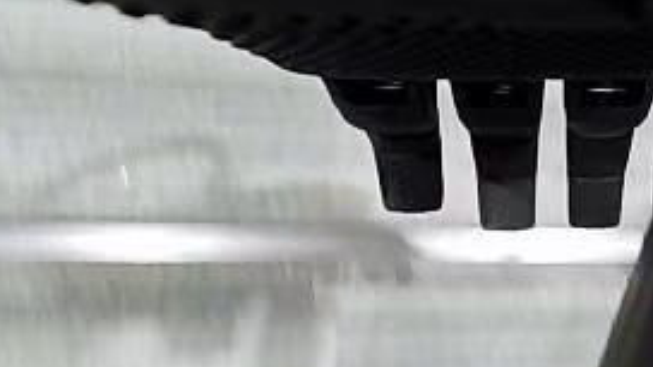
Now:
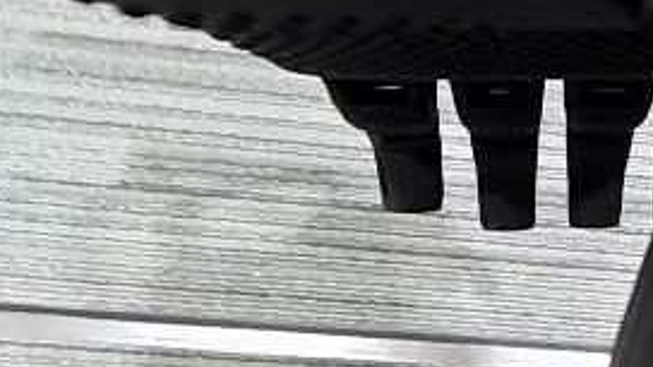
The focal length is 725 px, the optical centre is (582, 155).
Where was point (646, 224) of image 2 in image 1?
hidden
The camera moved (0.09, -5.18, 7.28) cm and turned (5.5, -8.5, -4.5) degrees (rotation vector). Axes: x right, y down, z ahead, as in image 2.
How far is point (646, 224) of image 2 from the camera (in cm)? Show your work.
In image 1: hidden, so can't triangulate
Depth ≈ 62.9 cm
